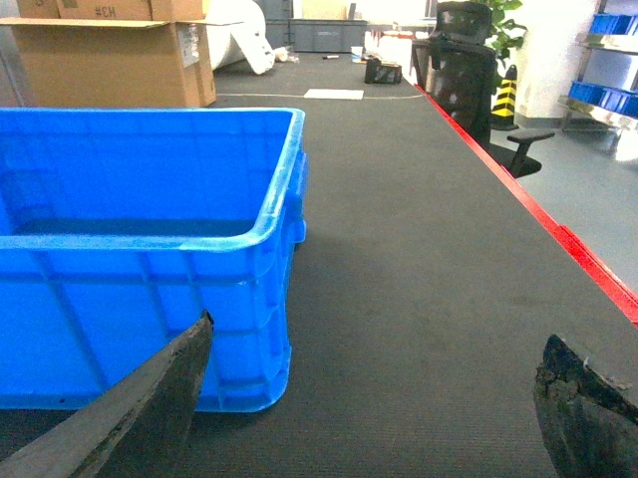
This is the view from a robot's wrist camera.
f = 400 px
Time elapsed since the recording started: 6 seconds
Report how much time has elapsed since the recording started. 6 seconds
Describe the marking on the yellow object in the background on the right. Black stripes
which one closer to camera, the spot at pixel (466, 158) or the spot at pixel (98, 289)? the spot at pixel (98, 289)
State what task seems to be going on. A gripper appears to be positioned for handling items at or around a blue bin on a work surface.
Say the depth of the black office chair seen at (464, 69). 152.9 cm
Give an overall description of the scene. An open blue plastic bin sits on the left of a dark grey work surface that has a red strip along its right edge. Cardboard boxes stand behind the bin, and a black chair and blue bins on a rack are visible in the background on the right. Two dark gripper fingers reach in from the bottom corners.
